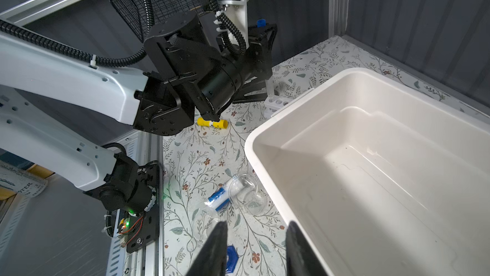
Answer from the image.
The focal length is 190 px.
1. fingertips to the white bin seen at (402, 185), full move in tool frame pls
right 10.3 in, then down 6.0 in, then forward 7.3 in
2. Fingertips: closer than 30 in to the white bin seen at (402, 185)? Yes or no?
yes
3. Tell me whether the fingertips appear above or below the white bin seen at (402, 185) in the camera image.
below
